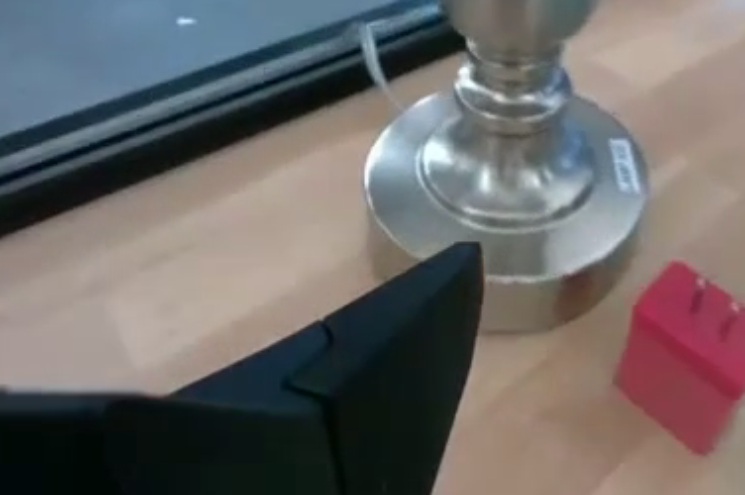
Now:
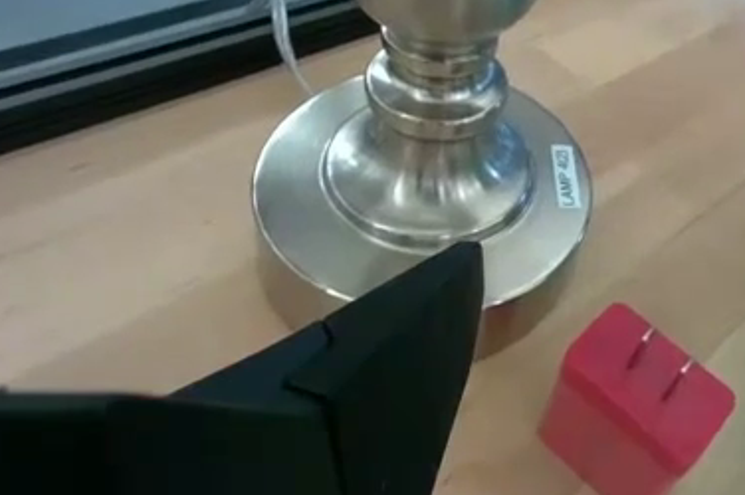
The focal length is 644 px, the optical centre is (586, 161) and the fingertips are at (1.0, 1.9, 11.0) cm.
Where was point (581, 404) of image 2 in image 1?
[653, 345]
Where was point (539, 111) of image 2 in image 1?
[599, 113]
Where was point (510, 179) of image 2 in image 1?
[576, 168]
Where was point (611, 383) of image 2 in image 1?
[677, 326]
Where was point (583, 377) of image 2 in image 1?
[653, 321]
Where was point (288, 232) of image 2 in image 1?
[396, 218]
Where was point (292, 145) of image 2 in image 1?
[394, 147]
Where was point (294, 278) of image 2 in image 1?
[405, 256]
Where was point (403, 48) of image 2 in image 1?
[486, 59]
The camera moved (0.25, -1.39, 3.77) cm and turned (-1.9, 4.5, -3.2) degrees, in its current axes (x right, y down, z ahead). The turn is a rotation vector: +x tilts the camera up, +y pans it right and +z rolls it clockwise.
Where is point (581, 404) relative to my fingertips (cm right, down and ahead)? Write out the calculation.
In image 1: (653, 345)
Lens distortion: small
With the camera's turn undone = (653, 345) rotated by (1.9, -4.5, 3.2) degrees = (592, 323)
Shift in y = 323 - 404 = -81 px
Pixels from centre = 323 - 161 = 162 px
Depth = (focal length · move down - pixels from centre · move ahead) / shift = (644 · (-1.39) - 162 · 3.77) / (-81) = (-895.16 - 610.74) / (-81) = -1505.9 / (-81) = 18.6 cm
Right of the camera = (x - centre x) · depth / focal length = (581 - 586) · 18.6 / 644 = -0.1 cm
Down from the camera = (y - centre y) · depth / focal length = (404 - 161) · 18.6 / 644 = 7.0 cm
From the fingertips = (right, down, depth) - fingertips = (-0.1, 7.0, 18.6) - (1.0, 1.9, 11.0) = (-1.1, 5.1, 7.6) cm
Is that point where the fingertips would close? no
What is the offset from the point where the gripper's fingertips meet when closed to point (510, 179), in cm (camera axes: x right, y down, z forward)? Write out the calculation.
In image 1: (576, 168)
Lens distortion: small
With the camera's turn undone = (576, 168) rotated by (1.9, -4.5, 3.2) degrees = (525, 145)
Shift in y = 145 - 179 = -34 px
Pixels from centre = 145 - 161 = -16 px
Depth = (focal length · move down - pixels from centre · move ahead) / shift = (644 · (-1.39) - (-16) · 3.77) / (-34) = (-895.16 - (-60.32)) / (-34) = -834.84 / (-34) = 24.6 cm
Right of the camera = (x - centre x) · depth / focal length = (510 - 586) · 24.6 / 644 = -2.9 cm
Down from the camera = (y - centre y) · depth / focal length = (179 - 161) · 24.6 / 644 = 0.7 cm
From the fingertips = (right, down, depth) - fingertips = (-2.9, 0.7, 24.6) - (1.0, 1.9, 11.0) = (-3.9, -1.2, 13.6) cm
Is that point where the fingertips would close? no
